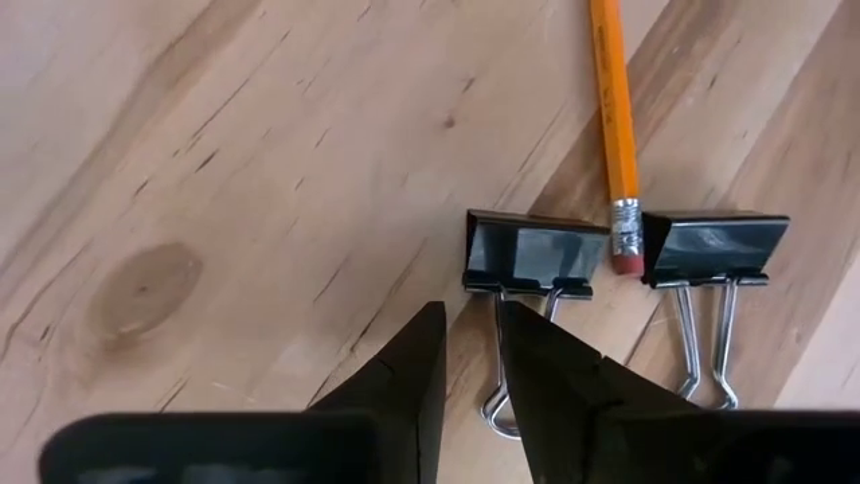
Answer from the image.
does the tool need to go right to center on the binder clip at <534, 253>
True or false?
True.
